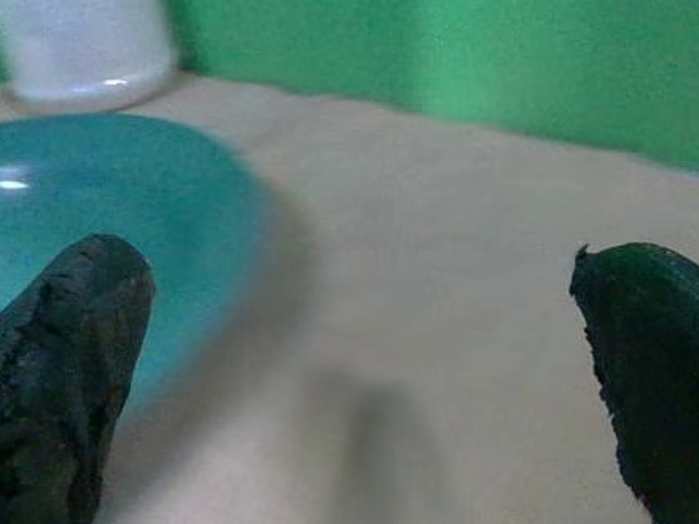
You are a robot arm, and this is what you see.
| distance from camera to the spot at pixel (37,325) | 70 millimetres |
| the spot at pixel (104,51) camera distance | 381 millimetres |
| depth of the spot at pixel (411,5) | 295 millimetres |
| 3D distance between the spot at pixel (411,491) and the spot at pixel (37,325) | 112 millimetres |
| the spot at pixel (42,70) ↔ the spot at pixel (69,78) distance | 15 millimetres |
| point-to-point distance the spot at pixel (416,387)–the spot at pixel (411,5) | 190 millimetres |
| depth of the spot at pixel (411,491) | 159 millimetres |
